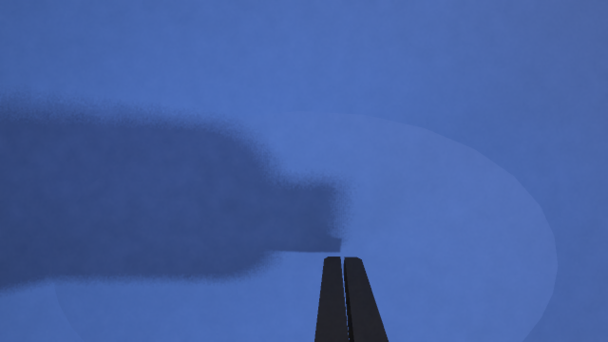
Input: How far must you still advance to be level with the spot at pixel column 404, row 204?
Output: approximately 0.2 inches
Input: whats the distance gripper tips -> the plate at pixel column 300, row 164
Output: approximately 1.2 inches
Input: The spot at pixel column 404, row 204 - right of the hand or not? Return a boolean.
Output: true
Input: The spot at pixel column 460, row 202 — depth?
Output: approximately 3.5 inches
